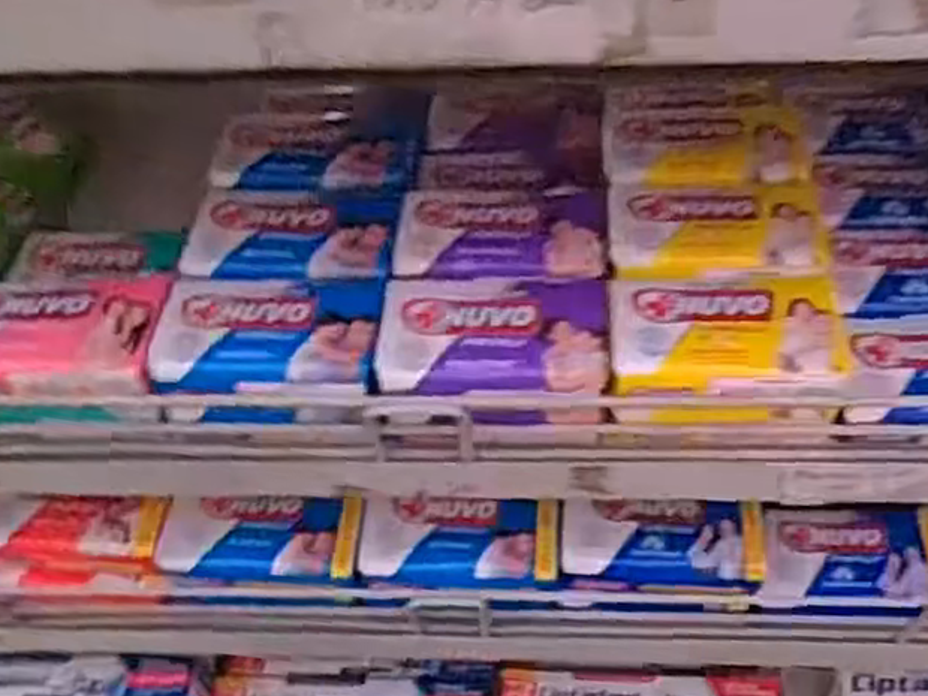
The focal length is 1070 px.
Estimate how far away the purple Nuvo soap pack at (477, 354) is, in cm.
39.9
